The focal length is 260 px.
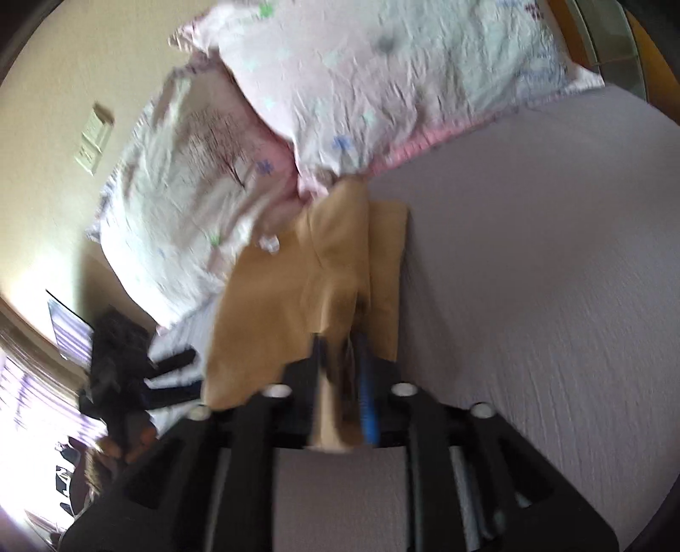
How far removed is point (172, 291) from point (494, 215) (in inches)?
20.97

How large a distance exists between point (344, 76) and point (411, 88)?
0.070 metres

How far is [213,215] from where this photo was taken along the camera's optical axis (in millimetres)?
360

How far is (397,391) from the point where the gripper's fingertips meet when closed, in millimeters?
54

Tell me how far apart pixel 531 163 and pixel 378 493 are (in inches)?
12.32

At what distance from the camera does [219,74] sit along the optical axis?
26.2 cm

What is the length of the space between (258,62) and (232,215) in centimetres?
22.4

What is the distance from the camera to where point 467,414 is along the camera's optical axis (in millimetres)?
67

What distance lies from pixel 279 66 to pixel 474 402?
35.3 centimetres

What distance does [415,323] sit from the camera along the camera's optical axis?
7.52 inches

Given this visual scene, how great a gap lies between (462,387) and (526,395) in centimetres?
4.4

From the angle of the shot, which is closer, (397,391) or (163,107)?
(397,391)

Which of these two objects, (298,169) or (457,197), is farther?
(298,169)

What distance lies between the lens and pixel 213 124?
0.291 m

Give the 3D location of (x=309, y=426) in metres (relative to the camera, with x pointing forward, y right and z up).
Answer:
(0.068, -0.008, -0.044)

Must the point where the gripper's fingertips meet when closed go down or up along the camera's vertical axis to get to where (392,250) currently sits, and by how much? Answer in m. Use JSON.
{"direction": "up", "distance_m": 0.060}

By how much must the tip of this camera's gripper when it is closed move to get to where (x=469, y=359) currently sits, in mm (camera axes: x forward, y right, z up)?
(22, 86, -18)

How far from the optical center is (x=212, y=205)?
351 mm

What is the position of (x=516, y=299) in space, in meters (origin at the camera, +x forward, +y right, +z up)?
(0.148, 0.121, -0.014)

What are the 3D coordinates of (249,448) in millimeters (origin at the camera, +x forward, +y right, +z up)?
(55, -23, -44)

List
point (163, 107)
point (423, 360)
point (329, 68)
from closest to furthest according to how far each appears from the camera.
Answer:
point (423, 360) < point (329, 68) < point (163, 107)

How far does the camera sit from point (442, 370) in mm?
159

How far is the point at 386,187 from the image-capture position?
0.305 meters

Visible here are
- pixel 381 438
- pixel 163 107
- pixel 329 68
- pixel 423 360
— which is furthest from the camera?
pixel 163 107

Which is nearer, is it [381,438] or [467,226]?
[381,438]

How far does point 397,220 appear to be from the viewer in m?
0.243

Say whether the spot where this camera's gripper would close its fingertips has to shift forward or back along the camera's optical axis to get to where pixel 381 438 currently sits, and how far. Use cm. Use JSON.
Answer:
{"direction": "back", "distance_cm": 6.2}
